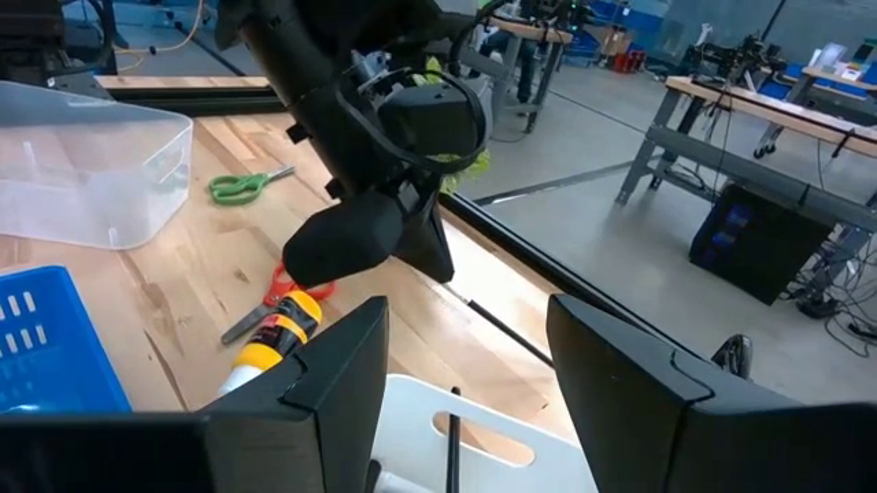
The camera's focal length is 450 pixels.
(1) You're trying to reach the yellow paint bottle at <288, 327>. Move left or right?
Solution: Left
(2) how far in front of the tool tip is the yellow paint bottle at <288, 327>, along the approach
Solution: ~18cm
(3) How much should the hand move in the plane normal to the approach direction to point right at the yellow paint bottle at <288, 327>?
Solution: Left 12cm, then down 11cm
